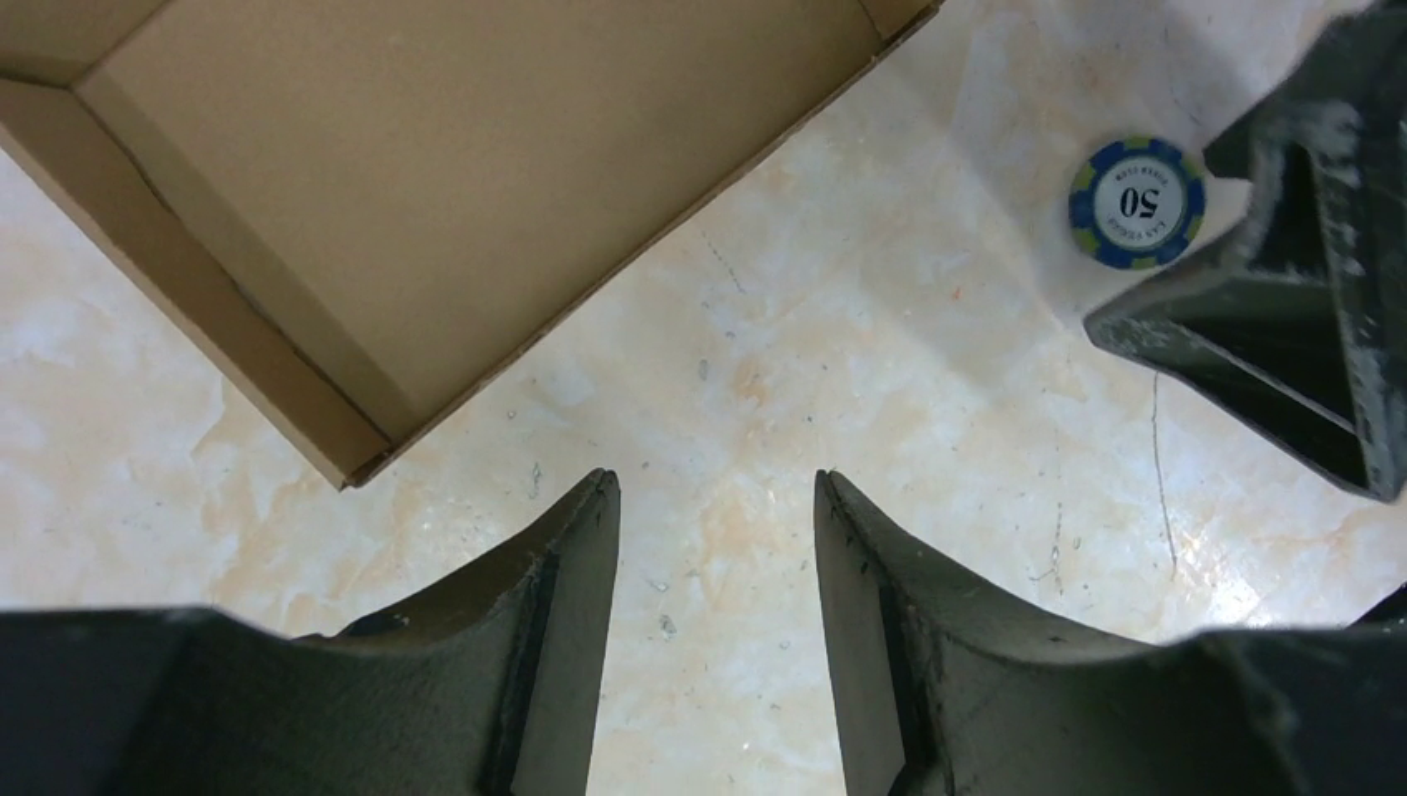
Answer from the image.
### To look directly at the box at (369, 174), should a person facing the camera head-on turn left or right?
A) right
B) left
A

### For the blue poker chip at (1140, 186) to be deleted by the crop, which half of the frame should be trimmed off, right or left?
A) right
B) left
A

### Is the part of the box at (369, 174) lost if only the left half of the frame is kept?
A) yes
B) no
B

